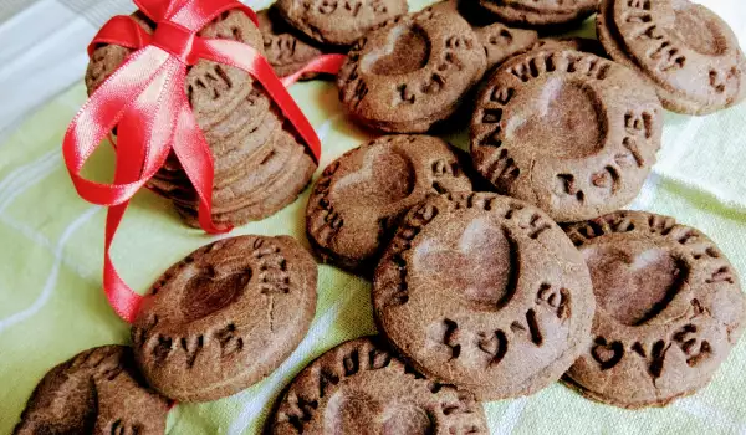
Any idea how wide the embossed cookie seen at (485, 295) is?
A: 60 mm B: 13 mm C: 36 mm D: 22 mm
Answer: A
